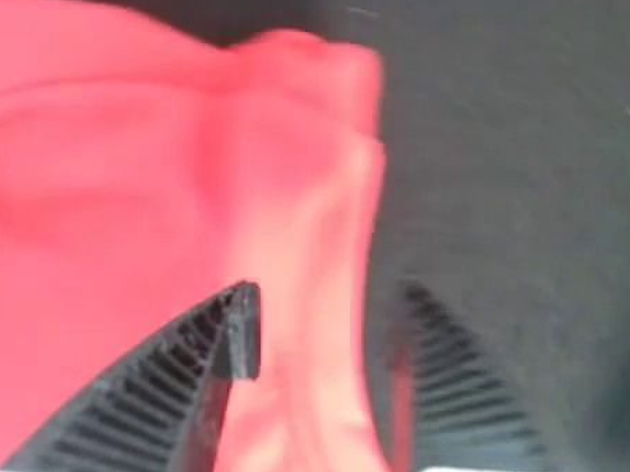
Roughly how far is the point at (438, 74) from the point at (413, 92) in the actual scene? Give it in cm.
1.0 centimeters.
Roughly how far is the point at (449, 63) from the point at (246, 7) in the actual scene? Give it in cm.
6.7 centimeters.
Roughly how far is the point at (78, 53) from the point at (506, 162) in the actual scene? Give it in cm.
13.6 centimeters.
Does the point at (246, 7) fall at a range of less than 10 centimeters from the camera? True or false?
False.
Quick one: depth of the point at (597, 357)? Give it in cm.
21.5 centimeters.
